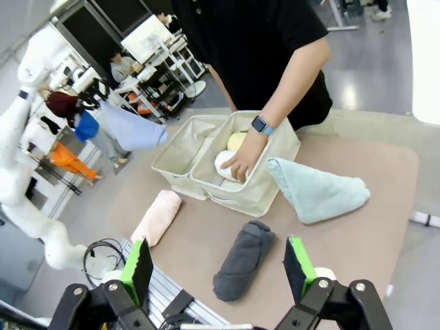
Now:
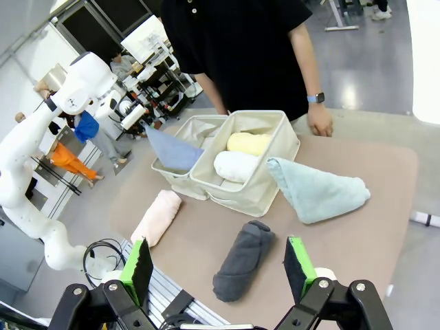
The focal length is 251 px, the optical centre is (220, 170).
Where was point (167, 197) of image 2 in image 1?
[167, 197]
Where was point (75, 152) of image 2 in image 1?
[76, 152]
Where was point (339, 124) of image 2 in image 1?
[339, 124]
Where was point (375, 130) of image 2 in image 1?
[375, 130]
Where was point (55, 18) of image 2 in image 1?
[55, 18]
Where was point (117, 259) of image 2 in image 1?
[118, 259]
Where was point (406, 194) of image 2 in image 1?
[406, 194]
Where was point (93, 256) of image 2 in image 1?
[93, 256]
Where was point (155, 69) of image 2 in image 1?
[155, 70]
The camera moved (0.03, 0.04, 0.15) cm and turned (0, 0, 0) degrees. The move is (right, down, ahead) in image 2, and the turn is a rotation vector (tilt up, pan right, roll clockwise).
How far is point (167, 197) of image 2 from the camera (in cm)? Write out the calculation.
Same point in image 1: (167, 197)
Lens distortion: small
With the camera's turn undone = (167, 197) rotated by (0, 0, 0) degrees = (167, 197)
Shift in x = 167 - 167 = 0 px, too small to triangulate
Depth by eye ≈ 85.1 cm
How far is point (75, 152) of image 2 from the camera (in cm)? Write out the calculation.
Same point in image 1: (76, 152)
Lens distortion: too large to triangulate
Depth by eye ≈ 382.3 cm
